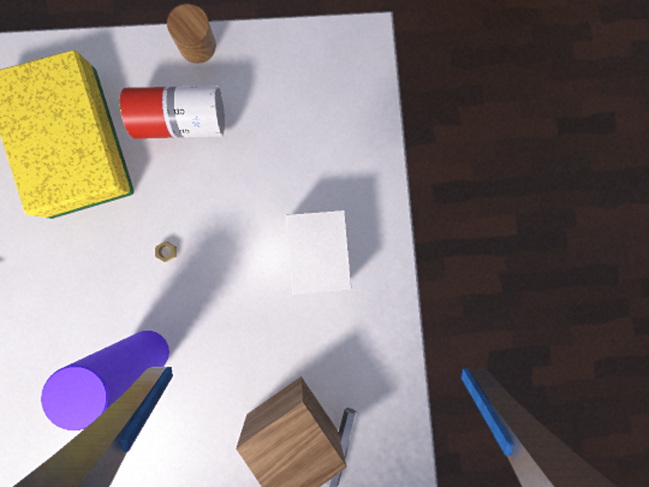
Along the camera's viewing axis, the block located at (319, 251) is 23.7cm out.
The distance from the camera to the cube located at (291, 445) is 21.5cm.
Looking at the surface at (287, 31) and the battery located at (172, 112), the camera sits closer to the battery located at (172, 112).
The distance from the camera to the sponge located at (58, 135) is 23.4cm.
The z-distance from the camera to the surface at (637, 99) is 104.4cm.
